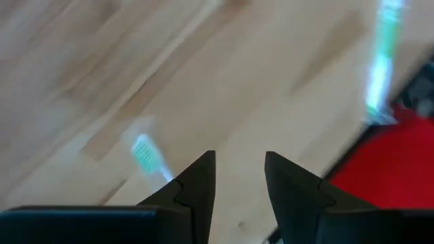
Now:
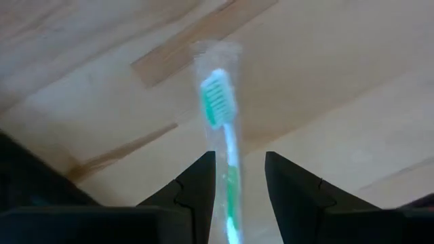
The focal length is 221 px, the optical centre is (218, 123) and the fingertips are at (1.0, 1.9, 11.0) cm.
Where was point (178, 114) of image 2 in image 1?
[123, 173]
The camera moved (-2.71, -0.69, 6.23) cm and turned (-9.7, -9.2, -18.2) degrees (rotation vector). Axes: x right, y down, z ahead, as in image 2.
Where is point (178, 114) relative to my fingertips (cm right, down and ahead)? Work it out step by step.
Match in image 1: (123, 173)
Lens distortion: small
Corrected for the turn = (123, 173) rotated by (9.7, 9.2, 18.2) degrees = (159, 109)
Shift in x = 159 - 178 = -19 px
Pixels from centre = 159 - 218 = -59 px
Depth = (focal length · move right - pixels from centre · move ahead) / shift = (221 · (-2.71) - (-59) · 6.23) / (-19) = (-598.91 - (-367.57)) / (-19) = -231.34 / (-19) = 12.2 cm
Right of the camera = (x - centre x) · depth / focal length = (178 - 218) · 12.2 / 221 = -2.2 cm
Down from the camera = (y - centre y) · depth / focal length = (114 - 123) · 12.2 / 221 = -0.5 cm
Offset = (right, down, depth) - fingertips = (-2.2, -0.5, 12.2) - (1.0, 1.9, 11.0) = (-3.2, -2.4, 1.2) cm
Is that point where the fingertips would close? no
